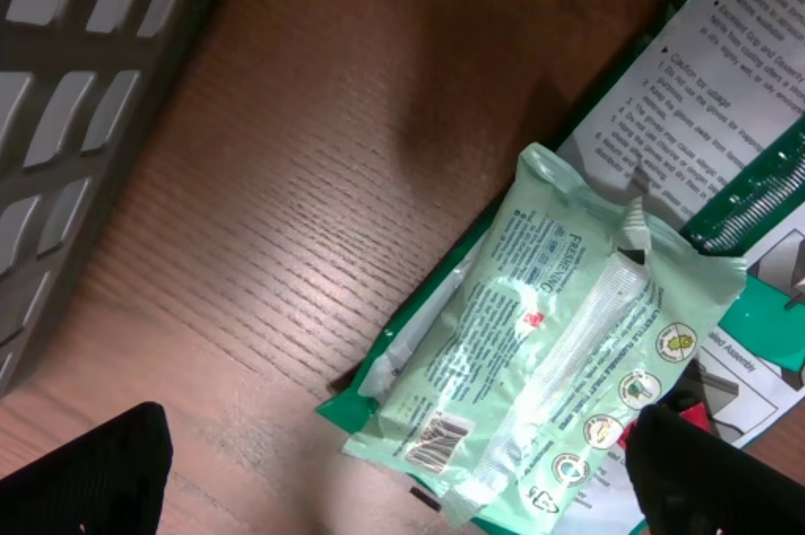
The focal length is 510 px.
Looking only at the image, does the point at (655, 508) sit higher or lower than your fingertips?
lower
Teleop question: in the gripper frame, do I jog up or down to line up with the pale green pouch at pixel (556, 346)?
down
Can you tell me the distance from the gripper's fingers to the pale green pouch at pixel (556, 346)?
approx. 89 millimeters
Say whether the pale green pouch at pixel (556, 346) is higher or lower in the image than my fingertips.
higher
